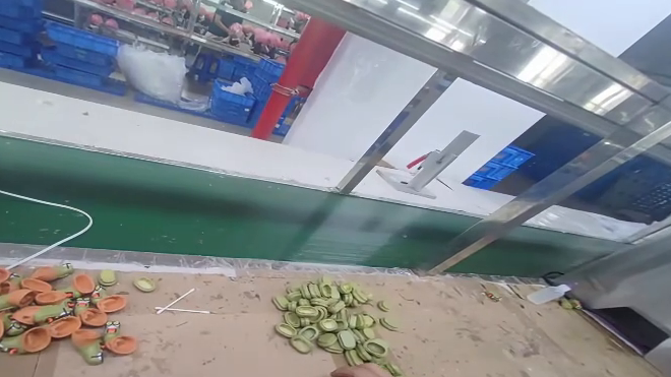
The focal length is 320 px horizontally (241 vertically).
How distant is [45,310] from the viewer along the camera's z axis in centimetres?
24.7

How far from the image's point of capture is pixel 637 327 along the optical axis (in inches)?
40.64

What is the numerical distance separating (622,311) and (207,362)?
1191 mm

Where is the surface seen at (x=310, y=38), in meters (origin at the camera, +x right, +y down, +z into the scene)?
(-0.148, -0.885, 1.736)

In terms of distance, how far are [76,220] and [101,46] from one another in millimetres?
3244

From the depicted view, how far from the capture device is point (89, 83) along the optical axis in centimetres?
282.5

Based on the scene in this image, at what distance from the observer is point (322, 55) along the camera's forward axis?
1.85 metres

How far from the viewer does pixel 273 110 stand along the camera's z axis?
6.327ft

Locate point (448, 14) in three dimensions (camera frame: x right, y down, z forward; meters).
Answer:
(0.169, -0.378, 0.730)

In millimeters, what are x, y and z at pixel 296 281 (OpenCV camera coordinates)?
(-63, 217, 546)

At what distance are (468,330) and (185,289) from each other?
565 millimetres

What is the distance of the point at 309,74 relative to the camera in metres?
1.89

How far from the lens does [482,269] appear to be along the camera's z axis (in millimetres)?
1548

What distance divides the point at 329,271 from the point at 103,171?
0.54 meters

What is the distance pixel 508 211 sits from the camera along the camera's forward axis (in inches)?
27.62

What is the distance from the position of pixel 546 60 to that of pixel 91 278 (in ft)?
2.93

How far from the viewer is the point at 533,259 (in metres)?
1.83
